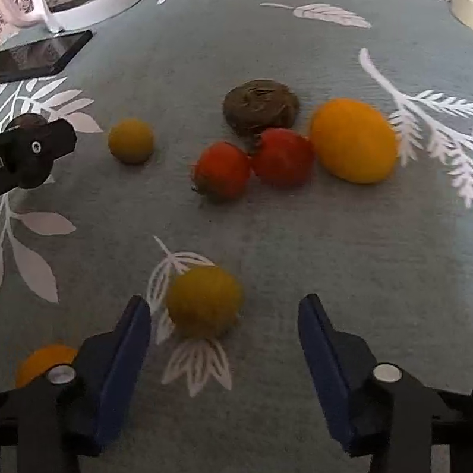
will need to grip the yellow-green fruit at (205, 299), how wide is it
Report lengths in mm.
27
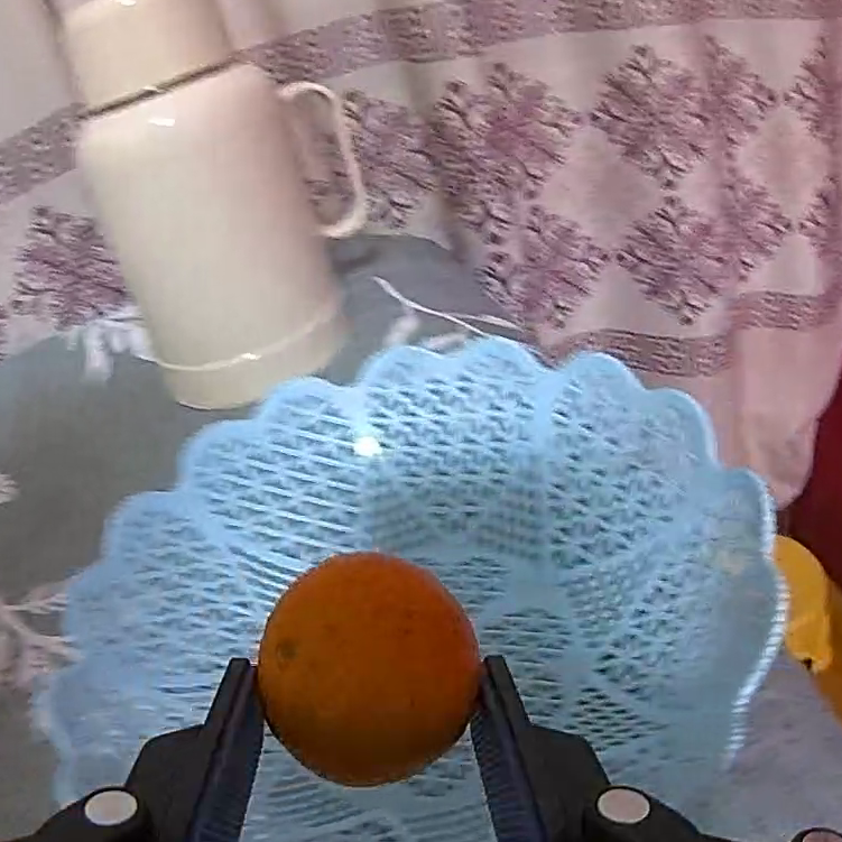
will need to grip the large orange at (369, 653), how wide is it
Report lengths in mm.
36
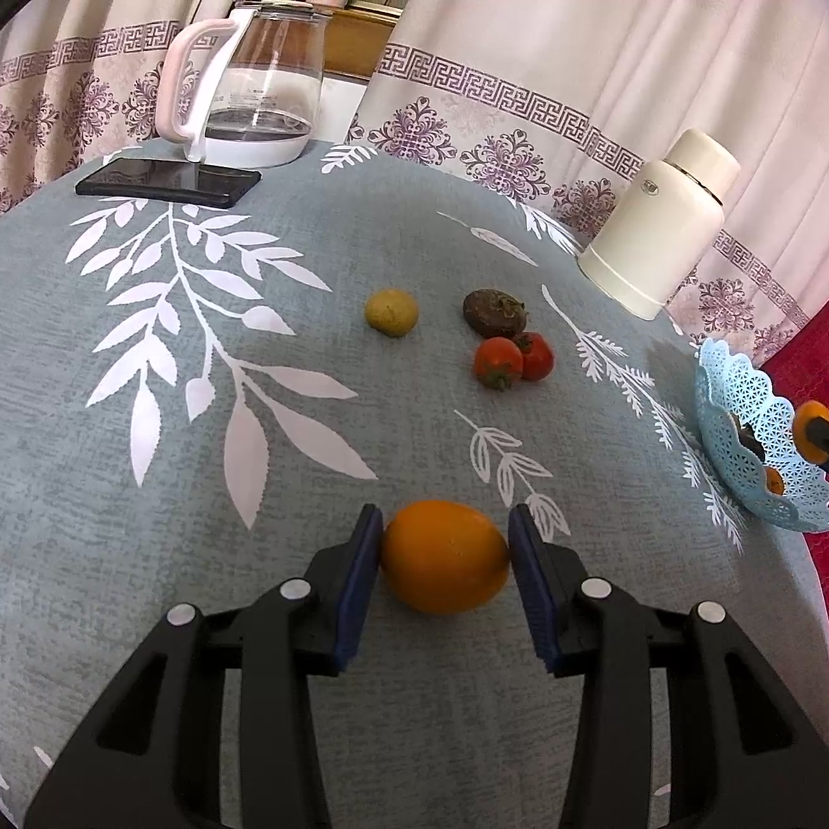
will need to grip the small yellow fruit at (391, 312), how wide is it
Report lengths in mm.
28
